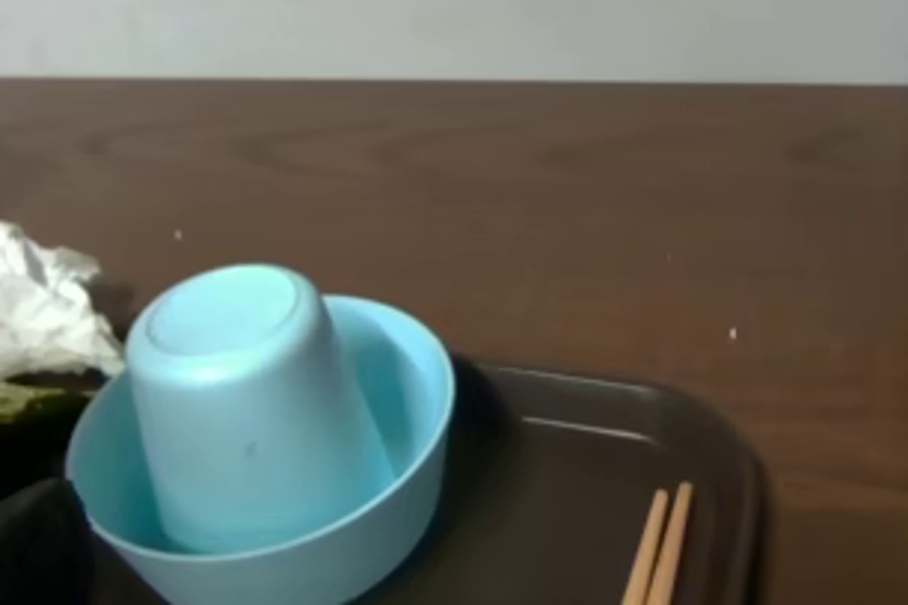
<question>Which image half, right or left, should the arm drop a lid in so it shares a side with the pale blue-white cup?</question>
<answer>left</answer>
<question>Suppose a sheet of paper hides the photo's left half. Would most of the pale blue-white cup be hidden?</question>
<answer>yes</answer>
